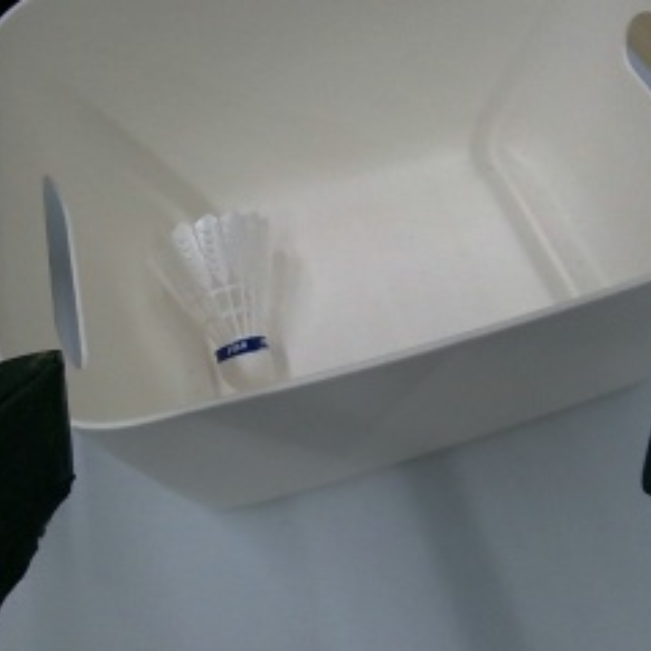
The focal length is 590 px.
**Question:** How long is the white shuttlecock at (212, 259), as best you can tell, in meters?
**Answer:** 0.077 m

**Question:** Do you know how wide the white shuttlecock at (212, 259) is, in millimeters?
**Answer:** 46 mm

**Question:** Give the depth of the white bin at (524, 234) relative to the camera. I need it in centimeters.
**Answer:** 31.7 cm

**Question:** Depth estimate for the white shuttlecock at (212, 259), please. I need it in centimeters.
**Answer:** 29.7 cm

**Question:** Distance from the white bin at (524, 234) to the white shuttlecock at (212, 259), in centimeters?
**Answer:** 16.7 cm

